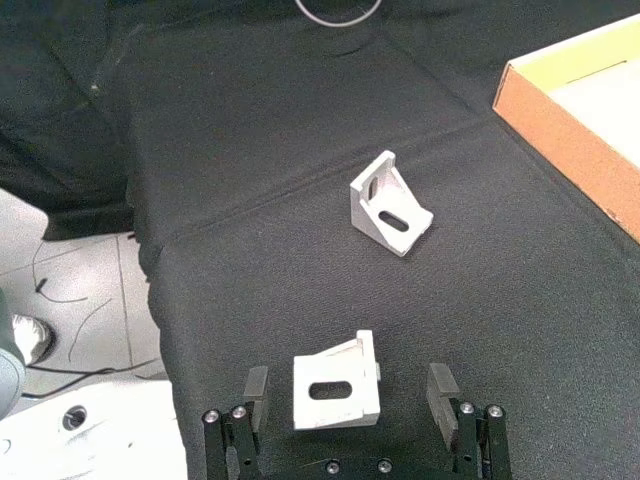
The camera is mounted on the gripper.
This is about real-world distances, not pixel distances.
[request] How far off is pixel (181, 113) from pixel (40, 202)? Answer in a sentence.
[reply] As the crow flies, pixel (40, 202) to pixel (181, 113) is 0.970 m.
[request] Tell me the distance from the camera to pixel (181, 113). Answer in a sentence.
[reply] Pixel (181, 113) sits 0.328 m from the camera.
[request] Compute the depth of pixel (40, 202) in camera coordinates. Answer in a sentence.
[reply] Looking through the camera, pixel (40, 202) is about 1.057 m away.
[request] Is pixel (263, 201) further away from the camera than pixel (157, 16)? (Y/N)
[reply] N
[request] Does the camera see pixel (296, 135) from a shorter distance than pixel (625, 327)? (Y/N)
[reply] N
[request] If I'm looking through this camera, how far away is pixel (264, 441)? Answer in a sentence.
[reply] The camera sees pixel (264, 441) at a depth of 0.192 m.
